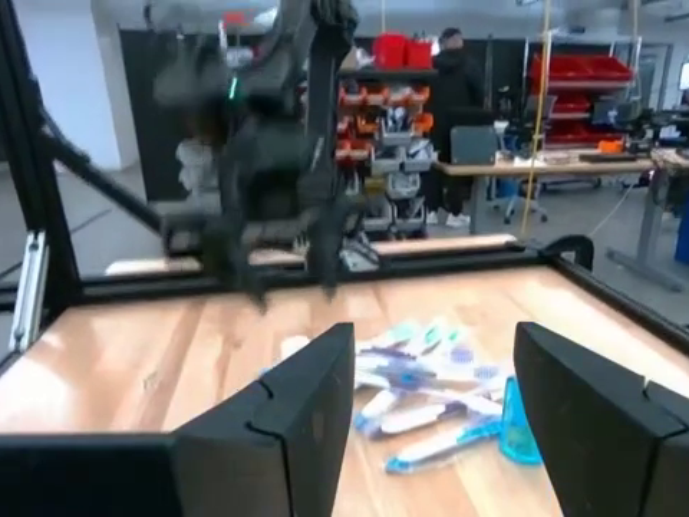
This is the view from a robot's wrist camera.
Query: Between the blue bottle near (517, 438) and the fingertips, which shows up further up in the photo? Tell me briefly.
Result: The fingertips are further up in the photo.
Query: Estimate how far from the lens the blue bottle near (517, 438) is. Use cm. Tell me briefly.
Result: 35.8 centimeters, roughly.
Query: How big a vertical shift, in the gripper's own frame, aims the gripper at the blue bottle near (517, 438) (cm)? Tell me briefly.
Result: Looks like 20.0 centimeters down.
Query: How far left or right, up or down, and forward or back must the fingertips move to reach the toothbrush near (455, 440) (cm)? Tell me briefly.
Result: That's 4.2 centimeters right, 21.3 centimeters down and 20.5 centimeters forward.
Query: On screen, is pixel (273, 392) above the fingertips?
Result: No.
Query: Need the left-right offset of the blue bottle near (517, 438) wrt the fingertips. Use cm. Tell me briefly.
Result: Roughly 8.8 centimeters right.
